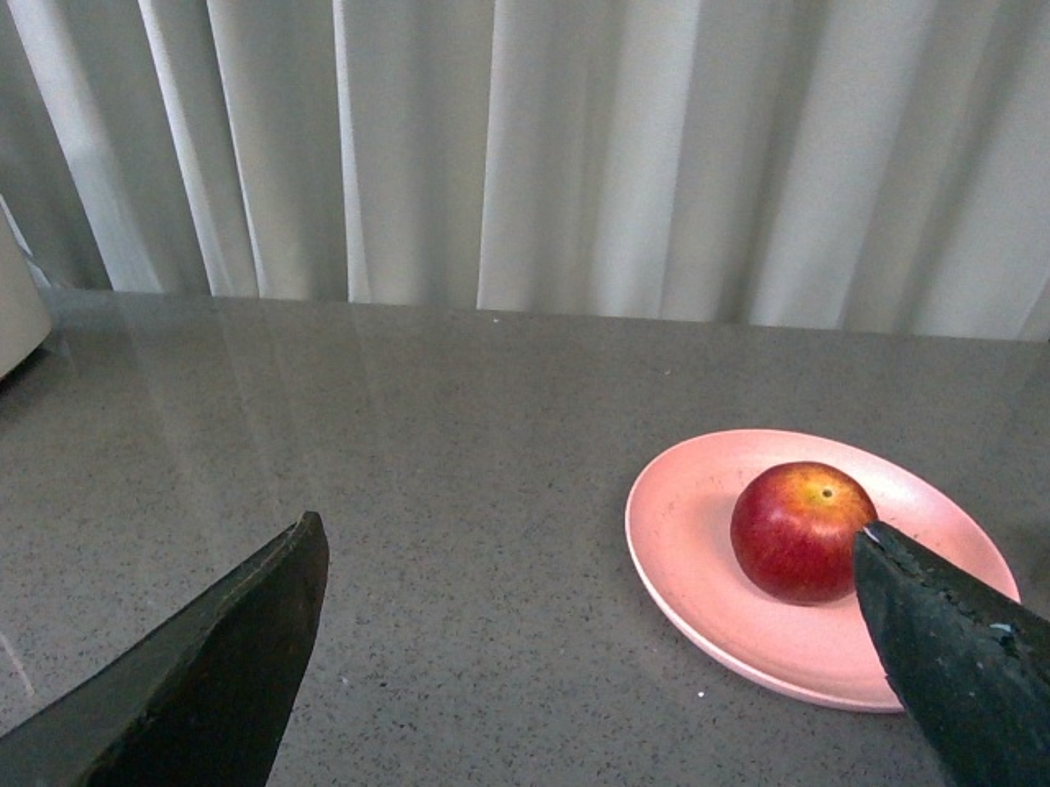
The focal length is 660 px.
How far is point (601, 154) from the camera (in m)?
0.669
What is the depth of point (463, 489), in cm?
48.2
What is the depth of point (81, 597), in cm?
39.6
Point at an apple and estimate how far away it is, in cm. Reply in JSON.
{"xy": [799, 512], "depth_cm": 35.4}
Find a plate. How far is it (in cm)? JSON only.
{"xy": [757, 638], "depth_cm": 36.5}
